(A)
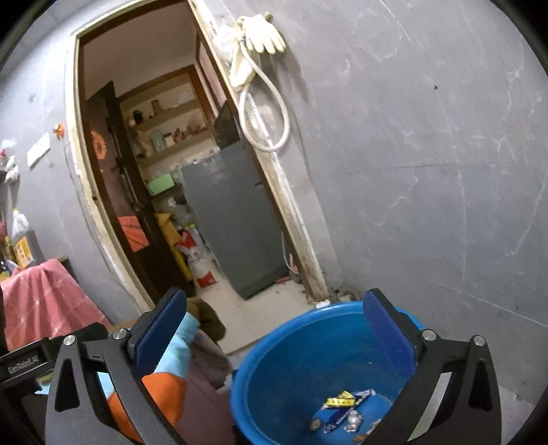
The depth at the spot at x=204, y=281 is 1.6 m.
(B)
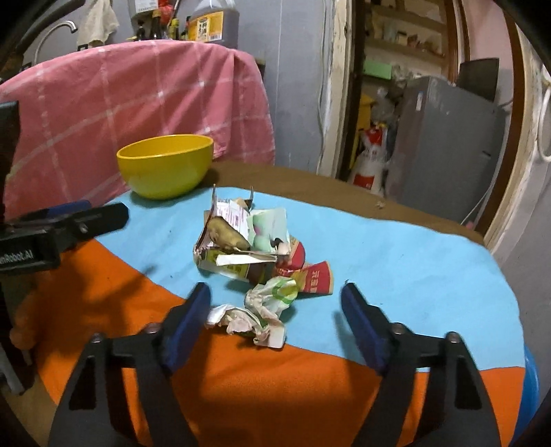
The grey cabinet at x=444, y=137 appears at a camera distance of 0.7 m.
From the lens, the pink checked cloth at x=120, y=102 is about 0.2 m away.
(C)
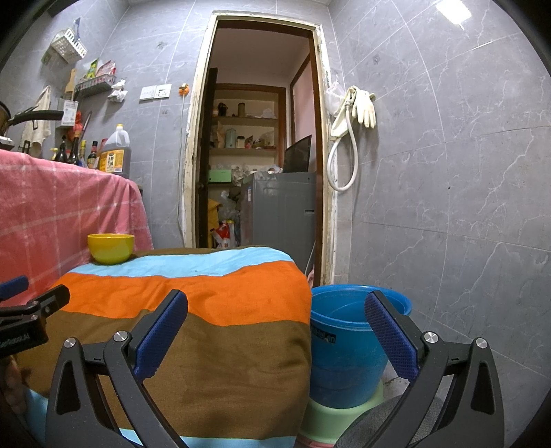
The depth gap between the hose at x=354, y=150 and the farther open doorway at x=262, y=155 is 1.4 m.
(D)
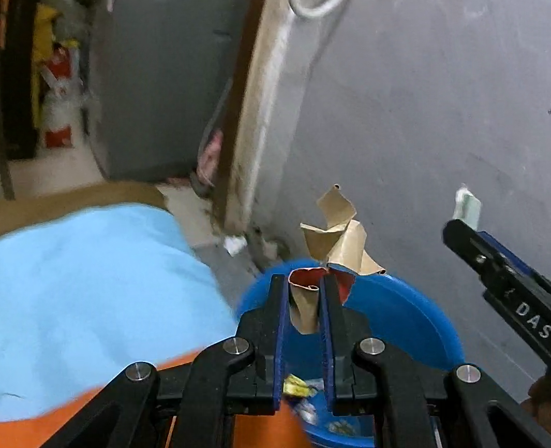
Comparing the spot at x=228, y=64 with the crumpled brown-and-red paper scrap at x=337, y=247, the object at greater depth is the spot at x=228, y=64.
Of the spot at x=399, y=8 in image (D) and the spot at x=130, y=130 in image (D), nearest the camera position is the spot at x=399, y=8 in image (D).
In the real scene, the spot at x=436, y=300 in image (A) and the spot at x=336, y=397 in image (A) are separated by 0.4 m, point to point.
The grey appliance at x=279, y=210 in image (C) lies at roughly 1.4 m from the camera.
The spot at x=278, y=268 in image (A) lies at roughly 1.3 m from the camera.
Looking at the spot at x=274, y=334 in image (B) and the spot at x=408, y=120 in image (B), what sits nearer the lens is the spot at x=274, y=334 in image (B).
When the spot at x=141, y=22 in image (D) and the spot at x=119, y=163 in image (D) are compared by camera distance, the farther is the spot at x=119, y=163 in image (D).
